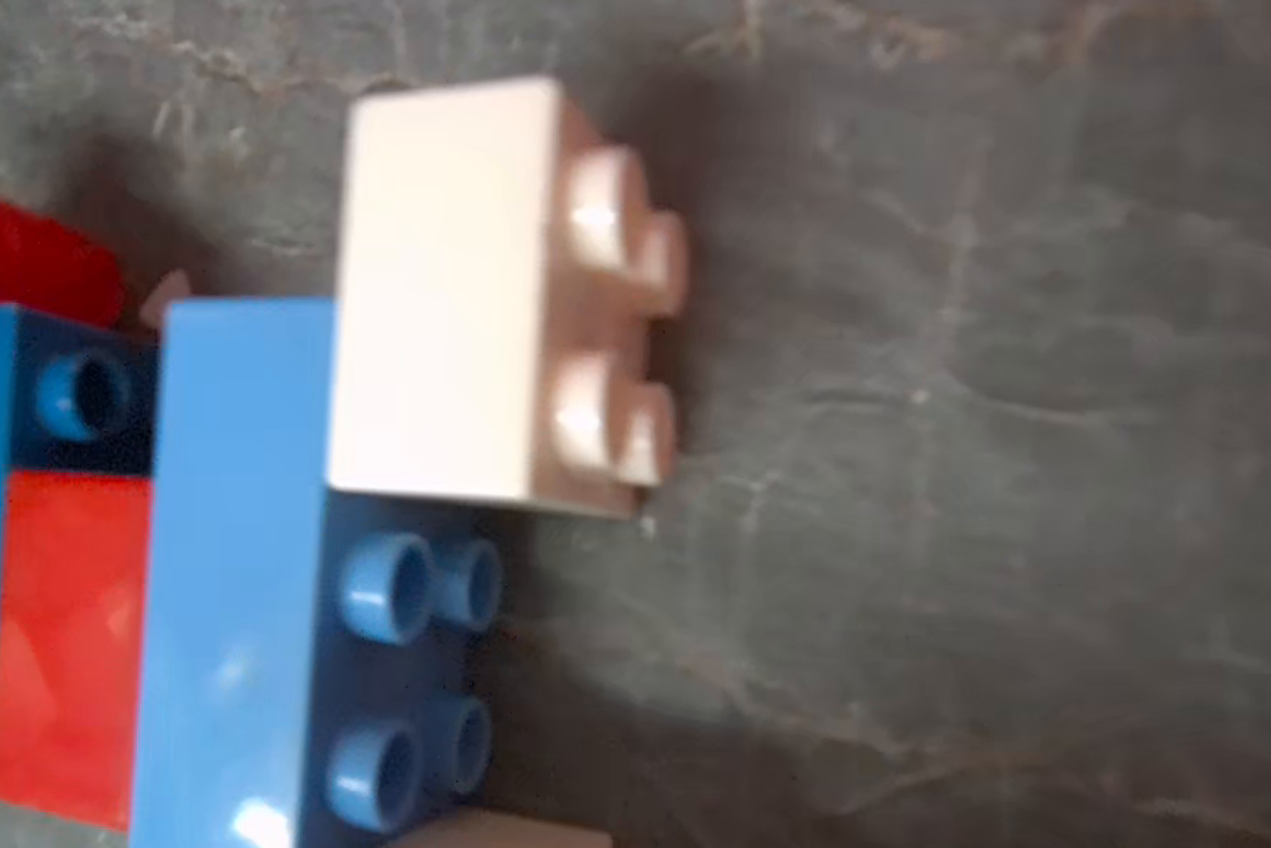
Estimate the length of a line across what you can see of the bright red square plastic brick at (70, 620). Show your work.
True span ≈ 3.4 cm
Opposite edges: (56, 813), (81, 474)
Apparent span = √((81 − 56)² + (813 − 474)²) = 340 px
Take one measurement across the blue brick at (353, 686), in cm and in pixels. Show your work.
True span ≈ 3.4 cm
Opposite edges: (142, 671), (468, 695)
Apparent span = √((468 − 142)² + (695 − 671)²) = 327 px
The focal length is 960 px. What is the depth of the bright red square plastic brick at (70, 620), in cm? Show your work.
Distance from the camera = focal length × true span / apparent span = 960 × 3.4 / 340 = 9.6 cm
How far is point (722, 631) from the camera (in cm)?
10.2
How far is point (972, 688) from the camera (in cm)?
9.3
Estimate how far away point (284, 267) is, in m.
0.124
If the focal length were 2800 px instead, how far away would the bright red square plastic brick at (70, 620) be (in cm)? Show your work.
Distance from the camera = focal length × true span / apparent span = 2800 × 3.4 / 340 = 28.0 cm
